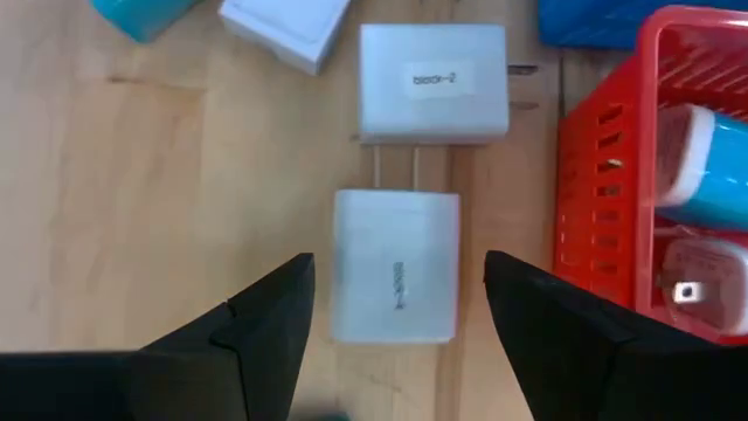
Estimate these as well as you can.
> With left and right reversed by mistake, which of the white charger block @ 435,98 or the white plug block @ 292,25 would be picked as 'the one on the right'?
the white plug block
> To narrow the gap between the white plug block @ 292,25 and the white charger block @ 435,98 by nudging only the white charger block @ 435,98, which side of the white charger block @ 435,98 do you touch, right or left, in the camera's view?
right
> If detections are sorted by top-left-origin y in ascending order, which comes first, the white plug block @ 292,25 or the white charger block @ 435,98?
the white plug block
